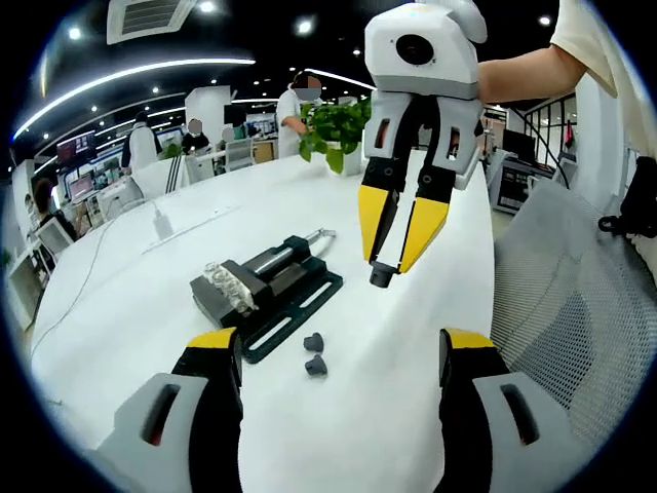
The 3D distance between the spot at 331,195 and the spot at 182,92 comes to 237.5 inches.
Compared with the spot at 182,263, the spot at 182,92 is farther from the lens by 125.5 inches.
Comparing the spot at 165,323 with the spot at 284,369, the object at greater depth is the spot at 165,323.
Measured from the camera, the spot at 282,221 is 17.3 inches away.
